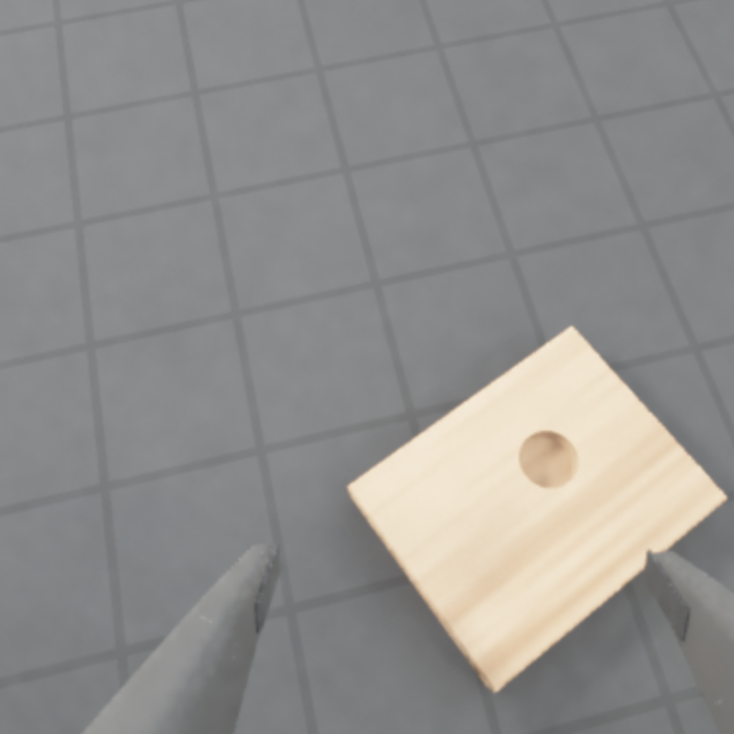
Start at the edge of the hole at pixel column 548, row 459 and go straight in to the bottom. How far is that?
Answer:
~0.6 cm
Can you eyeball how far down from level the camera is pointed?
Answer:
~68 deg
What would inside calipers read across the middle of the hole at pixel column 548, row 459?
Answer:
~1.3 cm
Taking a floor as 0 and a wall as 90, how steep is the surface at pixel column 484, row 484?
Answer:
~0 deg
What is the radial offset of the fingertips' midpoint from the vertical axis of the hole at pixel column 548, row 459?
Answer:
~3.1 cm
